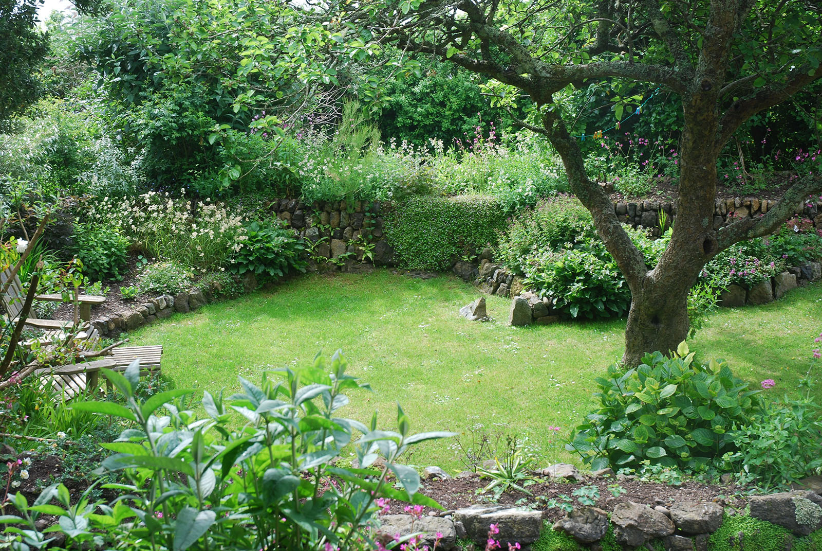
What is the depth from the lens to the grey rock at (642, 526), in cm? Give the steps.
Edges: (611, 521), (673, 521)
Physical span parallel to the image plane ~ 26.1 cm
Span in the image = 673 - 611 = 62 px
Focal length ~ 580 px
Distance = focal length * physical span / span in the image = 580 * 26.1 / 62 = 244.2 cm
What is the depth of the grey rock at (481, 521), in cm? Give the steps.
Edges: (454, 521), (541, 524)
Physical span parallel to the image plane ~ 35.6 cm
Span in the image = sqrt((541 - 454)**2 + (524 - 521)**2) = 87 px
Distance = focal length * physical span / span in the image = 580 * 35.6 / 87 = 237.3 cm
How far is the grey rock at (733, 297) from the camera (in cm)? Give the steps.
Edges: (721, 295), (746, 295)
Physical span parallel to the image plane ~ 30.4 cm
Span in the image = 746 - 721 = 25 px
Distance = focal length * physical span / span in the image = 580 * 30.4 / 25 = 705.3 cm
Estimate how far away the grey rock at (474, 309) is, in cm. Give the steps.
Edges: (459, 310), (486, 310)
Physical span parallel to the image plane ~ 32.9 cm
Span in the image = 486 - 459 = 27 px
Distance = focal length * physical span / span in the image = 580 * 32.9 / 27 = 706.7 cm
